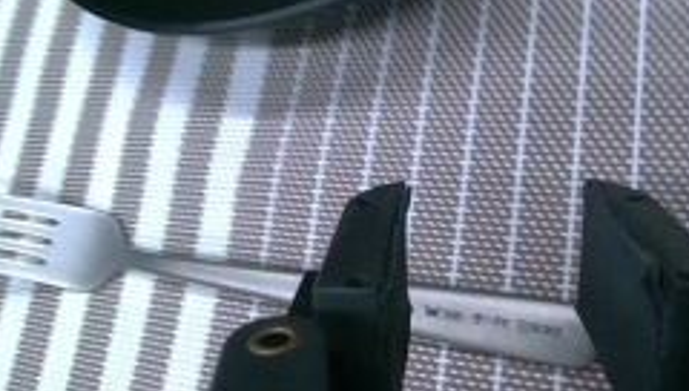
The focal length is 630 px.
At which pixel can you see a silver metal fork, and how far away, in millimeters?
(24, 237), 207 millimeters

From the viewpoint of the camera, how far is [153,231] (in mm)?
185

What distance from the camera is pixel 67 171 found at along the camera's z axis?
20.8 centimetres

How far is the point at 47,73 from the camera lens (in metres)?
0.23

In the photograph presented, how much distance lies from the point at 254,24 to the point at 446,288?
76 millimetres

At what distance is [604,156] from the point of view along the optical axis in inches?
5.14

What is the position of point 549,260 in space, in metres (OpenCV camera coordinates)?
(0.045, 0.014, 0.131)

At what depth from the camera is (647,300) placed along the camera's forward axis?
7.1cm

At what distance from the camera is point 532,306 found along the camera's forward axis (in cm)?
12.8

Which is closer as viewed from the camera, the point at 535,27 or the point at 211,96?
the point at 535,27

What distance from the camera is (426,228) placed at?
0.480ft

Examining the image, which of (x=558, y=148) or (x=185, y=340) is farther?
(x=185, y=340)

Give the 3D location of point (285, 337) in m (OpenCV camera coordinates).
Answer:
(-0.006, 0.016, 0.073)

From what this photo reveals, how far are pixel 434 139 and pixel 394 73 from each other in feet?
0.07

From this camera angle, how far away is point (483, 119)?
14.6cm

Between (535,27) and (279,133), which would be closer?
(535,27)

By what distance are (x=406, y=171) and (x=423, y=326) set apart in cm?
3.8
